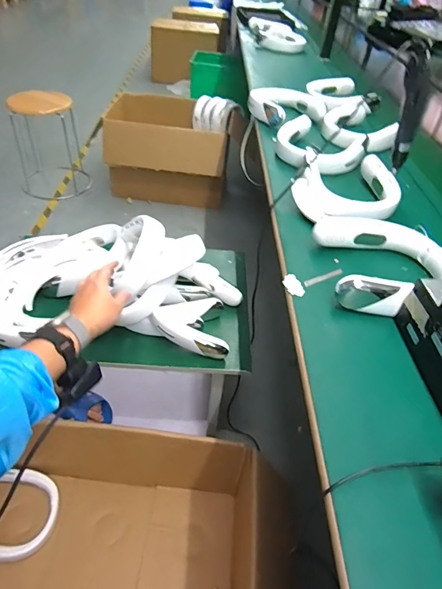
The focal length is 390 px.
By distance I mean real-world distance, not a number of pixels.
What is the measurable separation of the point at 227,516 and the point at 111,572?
0.316 m

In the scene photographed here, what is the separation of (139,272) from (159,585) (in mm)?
772

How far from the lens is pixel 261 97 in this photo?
3.916 feet

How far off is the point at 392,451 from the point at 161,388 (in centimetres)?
84.8

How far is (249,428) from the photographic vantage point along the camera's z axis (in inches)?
44.55

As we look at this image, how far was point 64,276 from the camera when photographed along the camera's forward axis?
0.876 meters

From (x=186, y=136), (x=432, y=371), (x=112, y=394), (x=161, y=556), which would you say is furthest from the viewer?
(x=186, y=136)

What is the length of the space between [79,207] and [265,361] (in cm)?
154.7

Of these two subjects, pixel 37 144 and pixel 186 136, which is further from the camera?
pixel 37 144

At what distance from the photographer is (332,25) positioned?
1.776 meters

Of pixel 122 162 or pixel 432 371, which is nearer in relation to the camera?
pixel 432 371

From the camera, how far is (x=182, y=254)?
75.6cm

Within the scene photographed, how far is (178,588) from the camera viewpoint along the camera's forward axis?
93.4 centimetres

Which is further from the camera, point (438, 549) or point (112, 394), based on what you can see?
point (112, 394)

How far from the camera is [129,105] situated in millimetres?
2190

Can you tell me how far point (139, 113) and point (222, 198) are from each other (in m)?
0.686

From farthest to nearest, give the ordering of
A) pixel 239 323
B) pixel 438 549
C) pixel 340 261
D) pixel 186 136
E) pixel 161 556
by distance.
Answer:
1. pixel 186 136
2. pixel 161 556
3. pixel 239 323
4. pixel 340 261
5. pixel 438 549

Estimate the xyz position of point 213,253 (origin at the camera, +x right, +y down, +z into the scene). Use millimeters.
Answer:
(-22, -114, 1081)

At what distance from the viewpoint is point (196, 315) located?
84.1cm

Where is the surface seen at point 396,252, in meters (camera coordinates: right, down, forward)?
(0.308, -0.074, 0.675)

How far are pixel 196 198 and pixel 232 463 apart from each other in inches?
63.20

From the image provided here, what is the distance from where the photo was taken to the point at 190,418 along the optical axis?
3.740 ft

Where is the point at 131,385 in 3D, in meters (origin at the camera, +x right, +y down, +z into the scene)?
(-0.276, 0.282, 1.190)
